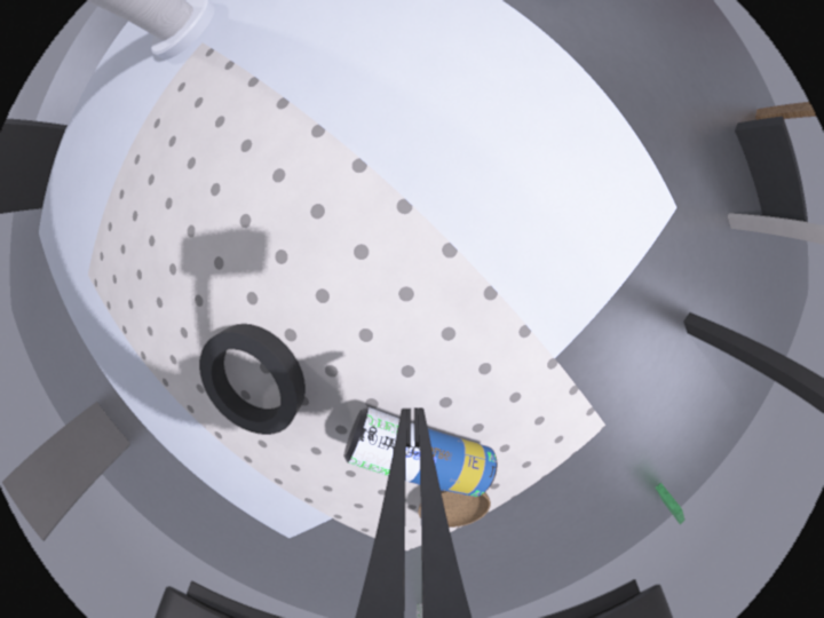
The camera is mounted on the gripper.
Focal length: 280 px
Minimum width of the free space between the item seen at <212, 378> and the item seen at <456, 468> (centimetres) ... 5.2 centimetres
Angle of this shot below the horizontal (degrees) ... 75°
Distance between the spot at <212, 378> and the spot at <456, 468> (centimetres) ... 23.6 centimetres
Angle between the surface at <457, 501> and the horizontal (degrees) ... 1°
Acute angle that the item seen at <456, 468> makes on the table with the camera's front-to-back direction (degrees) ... 64°
